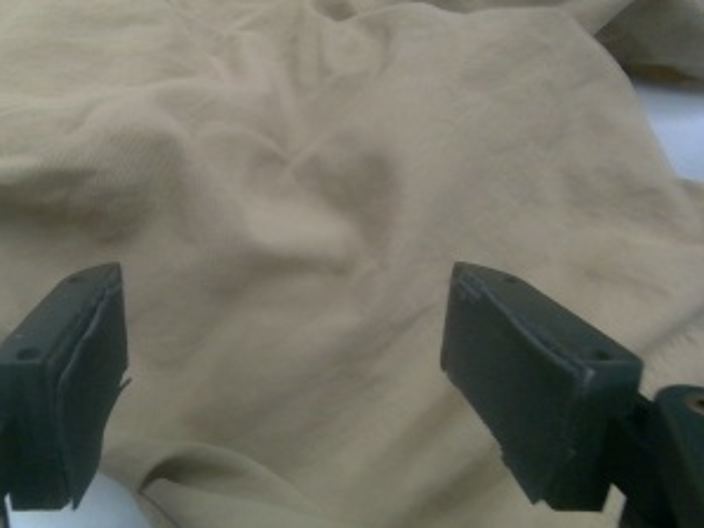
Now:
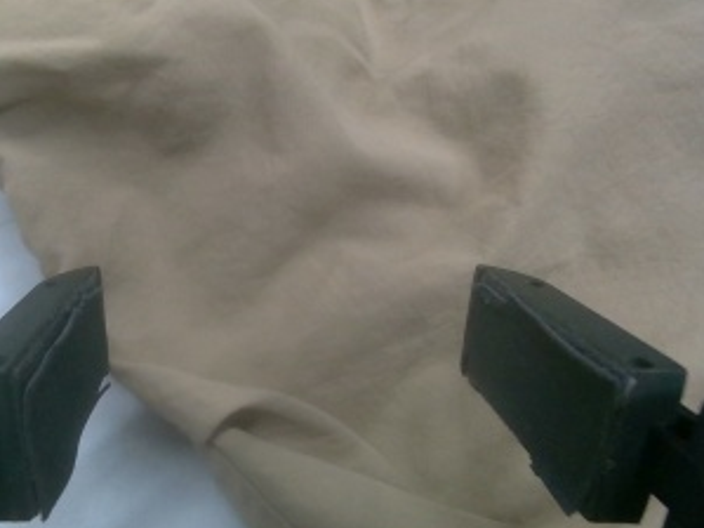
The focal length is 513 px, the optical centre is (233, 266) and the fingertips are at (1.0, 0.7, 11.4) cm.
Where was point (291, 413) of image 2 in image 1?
[212, 459]
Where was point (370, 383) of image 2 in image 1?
[279, 429]
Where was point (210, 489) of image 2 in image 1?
out of view
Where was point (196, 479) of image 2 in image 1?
out of view
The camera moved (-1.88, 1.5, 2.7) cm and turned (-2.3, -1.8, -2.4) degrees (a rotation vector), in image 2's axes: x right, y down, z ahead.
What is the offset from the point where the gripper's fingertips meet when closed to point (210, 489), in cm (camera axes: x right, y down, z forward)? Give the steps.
In image 1: out of view, so can't triangulate
Estimated depth ~ 12.0 cm
Right of the camera = (x - centre x) * depth / focal length = (210 - 233) * 12.0 / 513 = -0.5 cm
Down from the camera = (y - centre y) * depth / focal length = (489 - 266) * 12.0 / 513 = 5.2 cm
From the fingertips = (right, down, depth) - fingertips = (-0.5, 5.2, 12.0) - (1.0, 0.7, 11.4) = (-1.5, 4.5, 0.6) cm
If I closed now, would that point be between the fingertips? no
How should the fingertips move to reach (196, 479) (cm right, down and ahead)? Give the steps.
In image 1: out of view, so can't triangulate
Estimated depth ~ 12.0 cm
Right of the camera = (x - centre x) * depth / focal length = (196 - 233) * 12.0 / 513 = -0.9 cm
Down from the camera = (y - centre y) * depth / focal length = (479 - 266) * 12.0 / 513 = 5.0 cm
From the fingertips = (right, down, depth) - fingertips = (-0.9, 5.0, 12.0) - (1.0, 0.7, 11.4) = (-1.9, 4.3, 0.6) cm
If I closed now, would that point be between the fingertips? no
